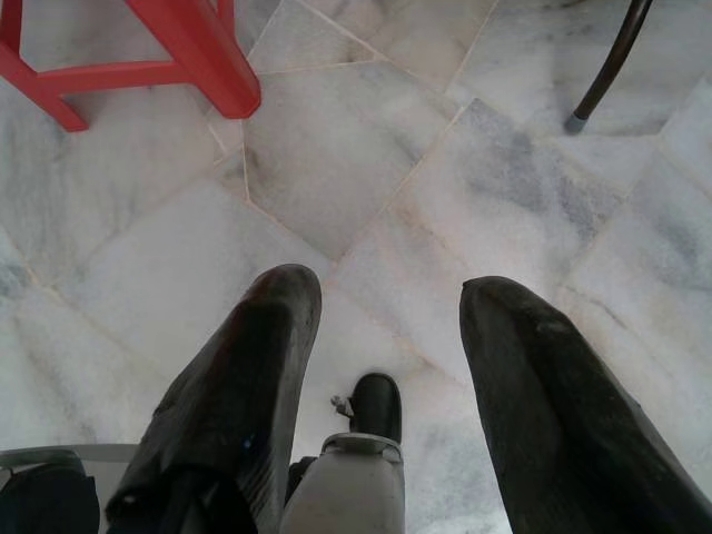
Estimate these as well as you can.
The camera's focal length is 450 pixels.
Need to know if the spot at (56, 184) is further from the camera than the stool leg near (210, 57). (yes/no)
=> yes
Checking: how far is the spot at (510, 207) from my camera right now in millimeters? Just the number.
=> 643
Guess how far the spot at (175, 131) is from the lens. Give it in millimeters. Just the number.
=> 698
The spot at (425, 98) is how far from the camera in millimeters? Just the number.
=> 675
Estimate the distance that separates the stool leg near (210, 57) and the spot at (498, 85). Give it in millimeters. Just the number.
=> 412
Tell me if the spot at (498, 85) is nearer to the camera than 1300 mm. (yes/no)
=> yes
